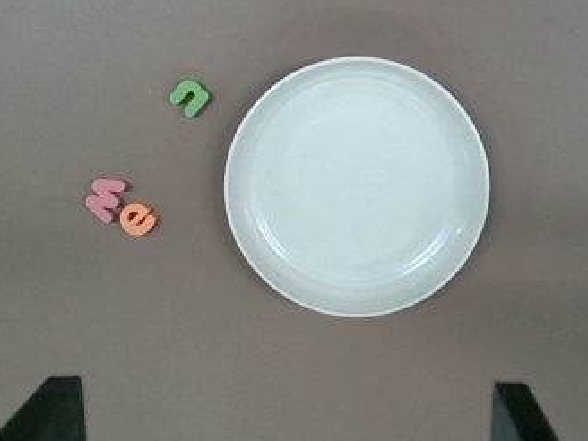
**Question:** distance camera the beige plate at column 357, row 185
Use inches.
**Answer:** approx. 21 in

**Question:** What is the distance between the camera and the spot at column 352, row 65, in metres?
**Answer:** approx. 0.50 m

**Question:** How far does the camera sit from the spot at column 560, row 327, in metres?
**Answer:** approx. 0.56 m

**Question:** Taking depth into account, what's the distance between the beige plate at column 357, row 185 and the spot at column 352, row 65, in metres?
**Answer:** approx. 0.09 m

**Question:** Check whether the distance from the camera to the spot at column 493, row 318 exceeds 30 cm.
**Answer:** yes

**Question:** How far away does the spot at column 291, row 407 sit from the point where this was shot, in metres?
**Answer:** approx. 0.59 m

